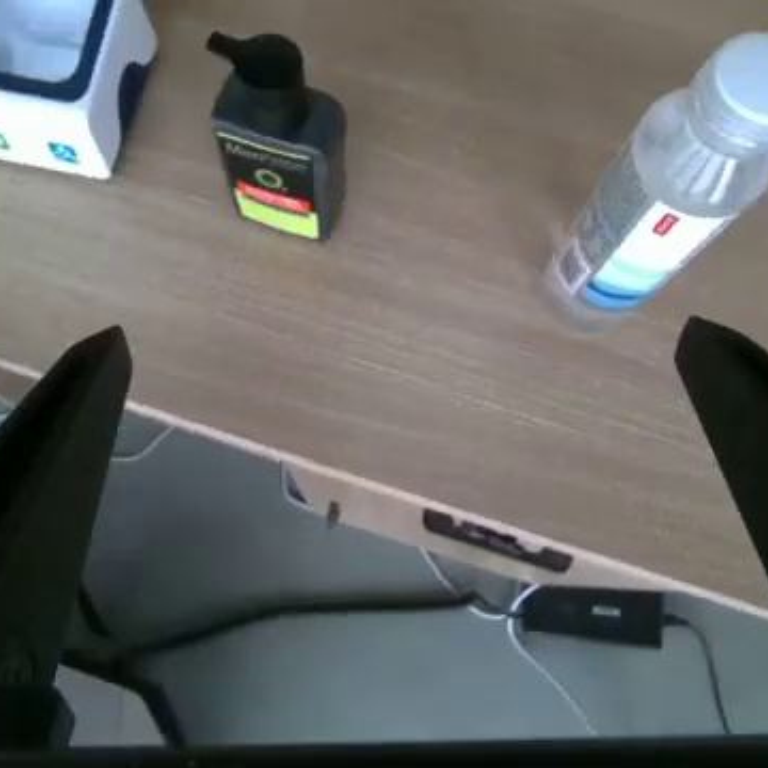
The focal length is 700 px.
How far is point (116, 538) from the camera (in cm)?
101.1
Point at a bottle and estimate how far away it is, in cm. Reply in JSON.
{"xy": [278, 120], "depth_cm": 33.9}
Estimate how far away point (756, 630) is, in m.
1.04
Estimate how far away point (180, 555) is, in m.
1.00
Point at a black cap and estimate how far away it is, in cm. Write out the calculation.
Position in the image: (265, 56)
Opposite edges: (241, 88), (301, 56)
Size in pixels = √((301 − 241)² + (88 − 56)²) = 68 px
True size ≈ 3.2 cm
Depth = focal length × true size / size in pixels = 700 × 3.2 / 68 = 32.9 cm
